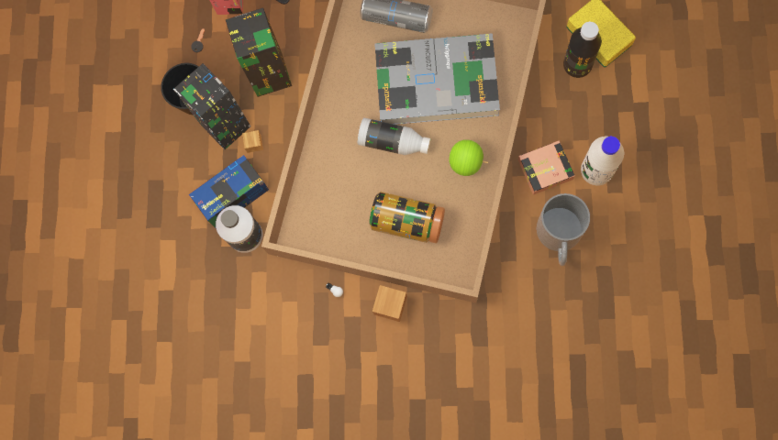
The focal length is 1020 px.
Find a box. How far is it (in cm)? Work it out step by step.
Pixel: (228, 190)
Opposite edges: (201, 212), (256, 172)
Apparent size = sqrt((256 - 201)**2 + (212 - 172)**2) = 68 px
Actual size ~ 12.4 cm
Depth = focal length * actual size / apparent size = 1020 * 12.4 / 68 = 186.0 cm
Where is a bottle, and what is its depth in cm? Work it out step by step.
Pixel: (602, 160)
Opposite edges: (587, 152), (616, 167)
Apparent size = sqrt((616 - 587)**2 + (167 - 152)**2) = 33 px
Actual size ~ 5.8 cm
Depth = focal length * actual size / apparent size = 1020 * 5.8 / 33 = 179.3 cm
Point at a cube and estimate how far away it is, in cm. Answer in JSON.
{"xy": [252, 141], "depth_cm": 193.1}
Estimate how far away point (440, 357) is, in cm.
185.5
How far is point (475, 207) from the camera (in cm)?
190.9
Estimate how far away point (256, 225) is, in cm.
185.9
